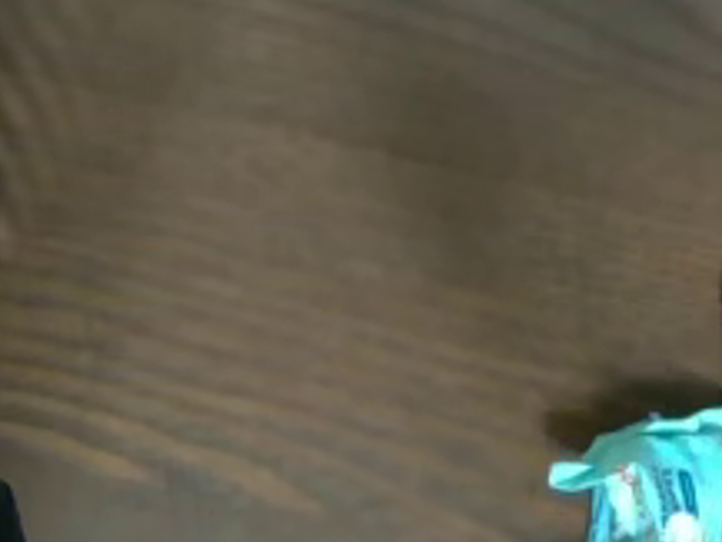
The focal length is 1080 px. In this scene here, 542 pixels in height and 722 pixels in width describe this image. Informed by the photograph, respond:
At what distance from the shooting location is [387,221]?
44.2cm

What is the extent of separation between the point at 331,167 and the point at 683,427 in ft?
0.570

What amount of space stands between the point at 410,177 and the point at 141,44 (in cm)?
12.7

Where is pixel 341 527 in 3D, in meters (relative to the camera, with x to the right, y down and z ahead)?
(-0.005, 0.092, 0.411)

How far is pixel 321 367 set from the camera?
1.401 feet

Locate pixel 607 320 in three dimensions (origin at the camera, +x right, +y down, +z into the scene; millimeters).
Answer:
(99, 20, 428)

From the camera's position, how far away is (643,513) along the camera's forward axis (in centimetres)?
37.0

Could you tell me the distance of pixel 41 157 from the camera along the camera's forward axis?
0.453 meters

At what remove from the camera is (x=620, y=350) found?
425 millimetres

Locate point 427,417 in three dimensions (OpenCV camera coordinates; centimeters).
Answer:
(2.7, 5.5, 42.0)

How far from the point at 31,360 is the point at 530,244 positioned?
194mm

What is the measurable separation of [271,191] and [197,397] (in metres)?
0.085

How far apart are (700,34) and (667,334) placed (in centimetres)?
13.8

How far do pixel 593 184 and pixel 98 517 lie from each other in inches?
8.91

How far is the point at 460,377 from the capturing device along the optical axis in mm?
424

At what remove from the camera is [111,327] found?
434 mm

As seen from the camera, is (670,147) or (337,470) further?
(670,147)

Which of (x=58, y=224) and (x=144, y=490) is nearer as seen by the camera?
(x=144, y=490)

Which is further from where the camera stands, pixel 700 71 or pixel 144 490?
pixel 700 71

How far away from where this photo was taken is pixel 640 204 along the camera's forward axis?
0.440 metres

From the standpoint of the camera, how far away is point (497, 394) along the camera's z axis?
0.422 meters
